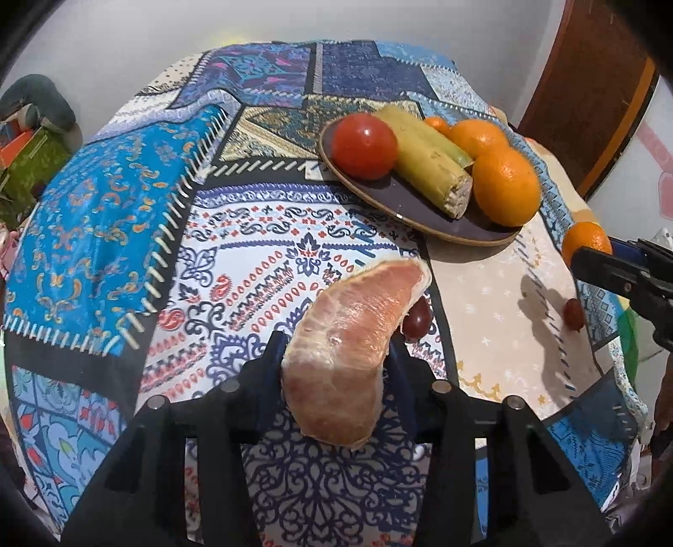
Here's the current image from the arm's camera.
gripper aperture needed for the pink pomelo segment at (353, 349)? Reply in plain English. That'd be about 4.1 centimetres.
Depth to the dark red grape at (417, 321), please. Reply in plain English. It's 12.9 centimetres away.
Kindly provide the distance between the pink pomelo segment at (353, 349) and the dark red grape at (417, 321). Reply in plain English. 4.4 centimetres or so.
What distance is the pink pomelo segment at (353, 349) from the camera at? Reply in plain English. That's 10.3 centimetres.
